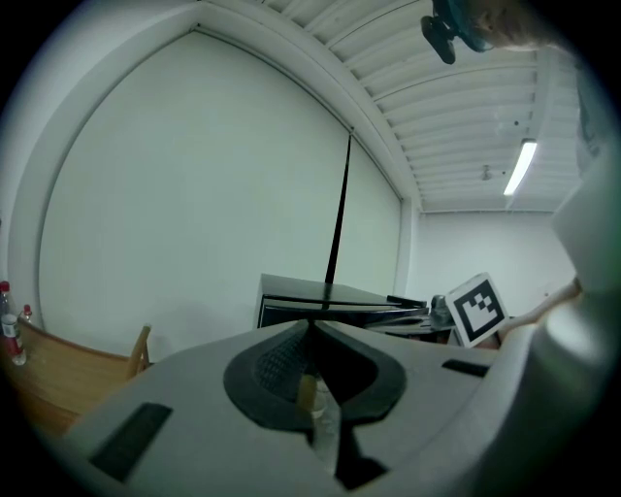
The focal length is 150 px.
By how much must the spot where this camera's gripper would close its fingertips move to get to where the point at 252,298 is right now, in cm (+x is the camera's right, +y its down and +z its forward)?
(-32.6, 22.4, 65.3)

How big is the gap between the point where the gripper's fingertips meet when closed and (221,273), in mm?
696

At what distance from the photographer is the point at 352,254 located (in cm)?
135.0

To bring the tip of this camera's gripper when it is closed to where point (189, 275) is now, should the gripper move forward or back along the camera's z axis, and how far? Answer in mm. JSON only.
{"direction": "forward", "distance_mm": 435}

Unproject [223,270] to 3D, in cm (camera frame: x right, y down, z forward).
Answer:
(-42.1, 10.5, 65.3)

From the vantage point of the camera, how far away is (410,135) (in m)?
1.415

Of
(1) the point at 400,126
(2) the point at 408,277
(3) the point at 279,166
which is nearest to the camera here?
(3) the point at 279,166

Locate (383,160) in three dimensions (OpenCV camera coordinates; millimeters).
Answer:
(996, -1190, 1678)

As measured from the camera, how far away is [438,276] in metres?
2.551

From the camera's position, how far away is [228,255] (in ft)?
2.192

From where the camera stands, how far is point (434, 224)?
277.8 centimetres

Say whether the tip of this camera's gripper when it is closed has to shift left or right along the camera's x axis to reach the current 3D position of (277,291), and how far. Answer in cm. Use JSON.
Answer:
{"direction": "left", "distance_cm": 6.8}

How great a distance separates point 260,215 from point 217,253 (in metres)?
0.300

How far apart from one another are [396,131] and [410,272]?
2.287m

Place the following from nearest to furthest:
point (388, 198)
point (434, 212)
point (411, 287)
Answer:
point (388, 198), point (411, 287), point (434, 212)

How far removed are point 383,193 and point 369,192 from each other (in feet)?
1.610

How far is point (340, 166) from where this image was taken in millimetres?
1234

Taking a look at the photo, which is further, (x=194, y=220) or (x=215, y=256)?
(x=215, y=256)

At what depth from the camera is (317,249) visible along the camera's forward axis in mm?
1081

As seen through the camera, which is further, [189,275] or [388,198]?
[388,198]

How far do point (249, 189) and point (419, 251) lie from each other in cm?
361.9

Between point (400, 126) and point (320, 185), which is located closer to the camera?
point (320, 185)

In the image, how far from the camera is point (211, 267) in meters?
0.611

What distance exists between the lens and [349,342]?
7.3 cm

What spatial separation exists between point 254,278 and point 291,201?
0.519 m

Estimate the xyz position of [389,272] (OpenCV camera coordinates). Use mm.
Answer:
(1236, 364, 2092)

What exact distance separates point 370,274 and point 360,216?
67.7cm
